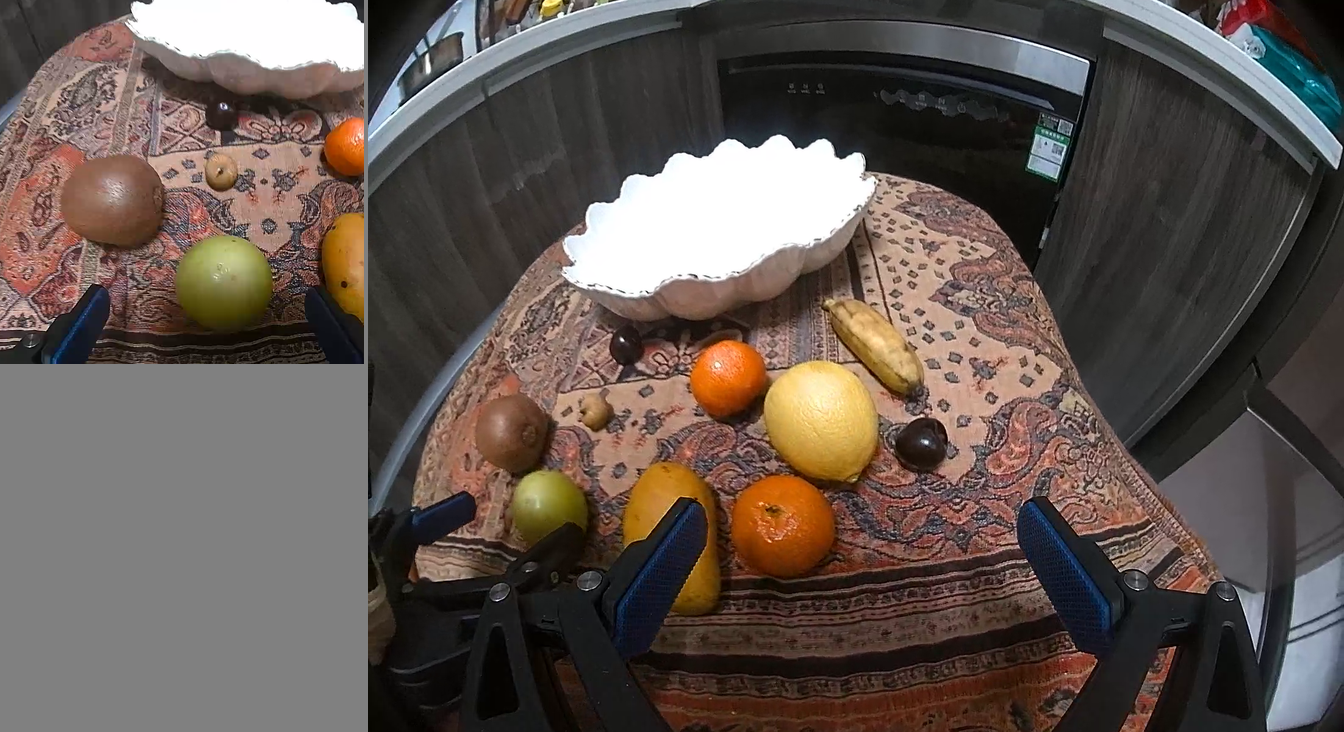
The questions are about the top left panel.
**For the green apple at pixel x=223, y=282, is its width over 0.069m?**
no

**Kindly provide the distance between the green apple at pixel x=223, y=282 and the white bowl at pixel x=295, y=74. Give it in metres.**
0.148m

**The green apple at pixel x=223, y=282 or the white bowl at pixel x=295, y=74: which one is nearer the camera?**
the green apple

